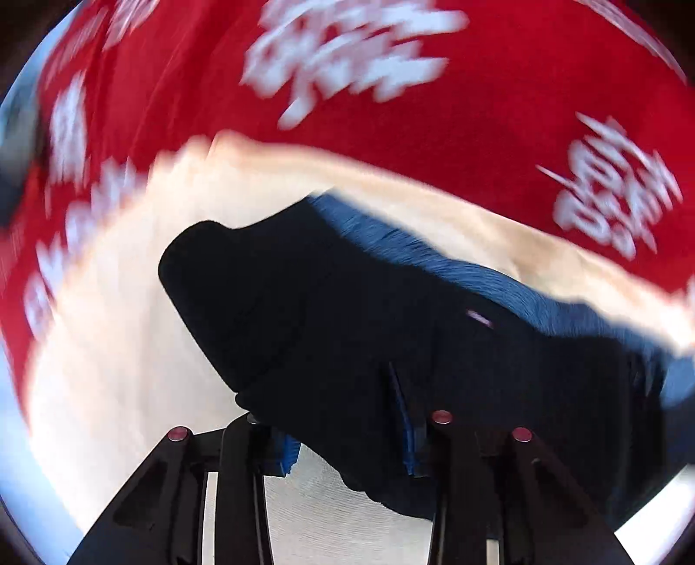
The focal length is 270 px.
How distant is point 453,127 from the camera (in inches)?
7.94

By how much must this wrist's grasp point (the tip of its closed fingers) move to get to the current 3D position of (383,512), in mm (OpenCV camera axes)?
(20, 93, -9)

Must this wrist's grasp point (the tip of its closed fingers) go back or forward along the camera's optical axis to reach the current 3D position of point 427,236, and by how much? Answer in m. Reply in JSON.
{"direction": "forward", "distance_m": 0.105}

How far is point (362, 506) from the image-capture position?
0.123 m

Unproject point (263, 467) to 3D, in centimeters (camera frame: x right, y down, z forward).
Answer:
(-2.6, 5.1, 6.7)

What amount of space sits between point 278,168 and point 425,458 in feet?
0.913

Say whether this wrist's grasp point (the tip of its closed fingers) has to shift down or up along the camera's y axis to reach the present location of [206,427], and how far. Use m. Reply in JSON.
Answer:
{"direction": "down", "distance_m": 0.047}

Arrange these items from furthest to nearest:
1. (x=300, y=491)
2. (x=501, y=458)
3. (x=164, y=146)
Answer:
1. (x=164, y=146)
2. (x=300, y=491)
3. (x=501, y=458)

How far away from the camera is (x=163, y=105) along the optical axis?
0.215 m

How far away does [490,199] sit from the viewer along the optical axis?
24.0 centimetres

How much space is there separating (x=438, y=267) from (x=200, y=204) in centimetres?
23.3

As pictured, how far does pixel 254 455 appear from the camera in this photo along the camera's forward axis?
6.7 centimetres

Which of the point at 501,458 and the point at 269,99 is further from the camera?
the point at 269,99

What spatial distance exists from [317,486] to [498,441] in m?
0.110

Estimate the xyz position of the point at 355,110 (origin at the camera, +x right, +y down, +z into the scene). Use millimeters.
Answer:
(5, -177, 213)

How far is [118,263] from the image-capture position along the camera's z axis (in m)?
0.195

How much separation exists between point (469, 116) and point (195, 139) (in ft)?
1.014

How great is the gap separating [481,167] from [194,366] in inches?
11.75

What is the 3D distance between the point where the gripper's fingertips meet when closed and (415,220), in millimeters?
166

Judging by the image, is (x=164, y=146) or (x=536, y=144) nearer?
(x=536, y=144)

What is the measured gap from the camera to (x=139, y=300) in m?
0.178

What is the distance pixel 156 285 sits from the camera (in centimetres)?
18.6

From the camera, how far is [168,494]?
41mm

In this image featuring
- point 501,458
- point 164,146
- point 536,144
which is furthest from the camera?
point 164,146

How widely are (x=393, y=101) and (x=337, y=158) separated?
0.084m

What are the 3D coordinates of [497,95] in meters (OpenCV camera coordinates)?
(0.135, -0.183, 0.166)

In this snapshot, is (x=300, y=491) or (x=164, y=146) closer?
(x=300, y=491)
